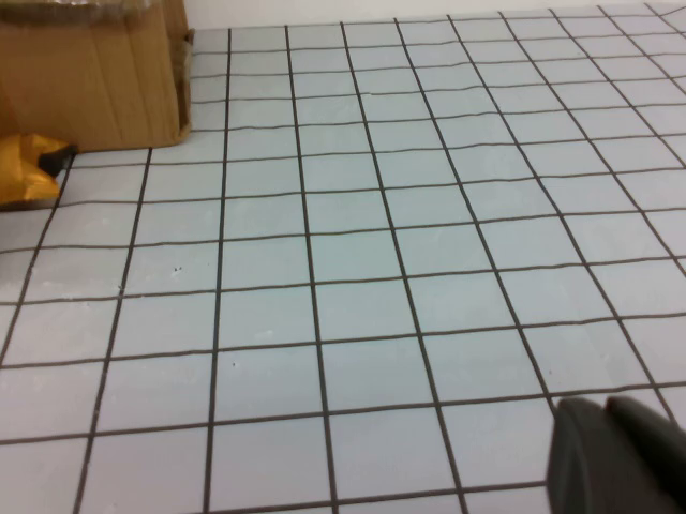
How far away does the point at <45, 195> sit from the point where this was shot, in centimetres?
37.1 cm
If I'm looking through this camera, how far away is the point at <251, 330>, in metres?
0.326 m
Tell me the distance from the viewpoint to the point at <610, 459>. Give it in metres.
0.093 m
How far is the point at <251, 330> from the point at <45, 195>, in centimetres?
14.9 cm
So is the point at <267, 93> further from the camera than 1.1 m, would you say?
Nope
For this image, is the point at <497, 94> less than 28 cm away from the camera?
Nope
